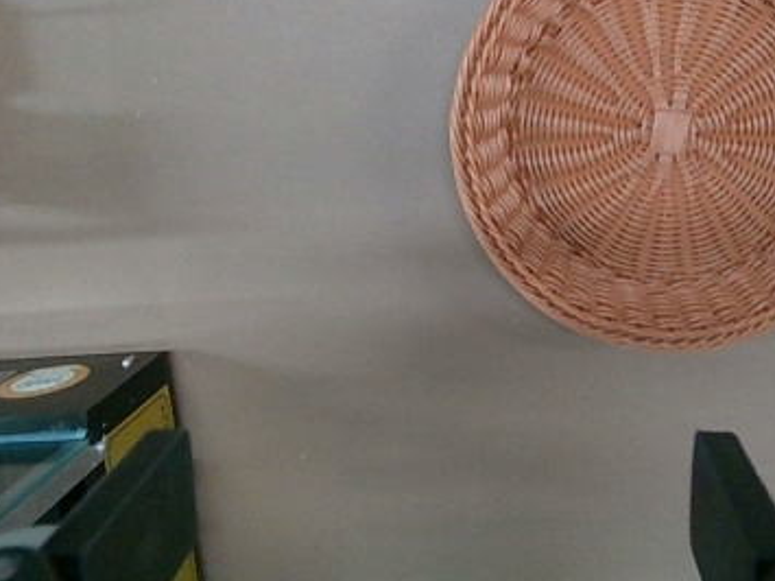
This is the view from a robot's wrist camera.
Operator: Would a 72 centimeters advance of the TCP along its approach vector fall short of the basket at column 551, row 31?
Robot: No.
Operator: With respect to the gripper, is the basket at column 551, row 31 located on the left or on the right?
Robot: right
